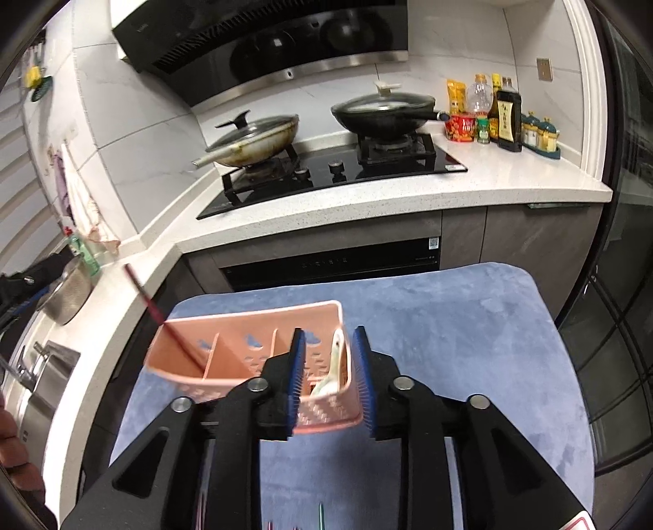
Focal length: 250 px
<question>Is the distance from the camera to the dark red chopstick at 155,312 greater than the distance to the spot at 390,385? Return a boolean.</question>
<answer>True</answer>
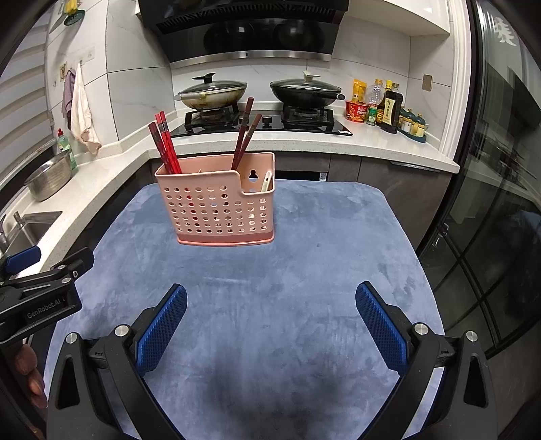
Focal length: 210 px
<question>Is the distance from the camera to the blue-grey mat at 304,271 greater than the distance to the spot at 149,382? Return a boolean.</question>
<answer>True</answer>
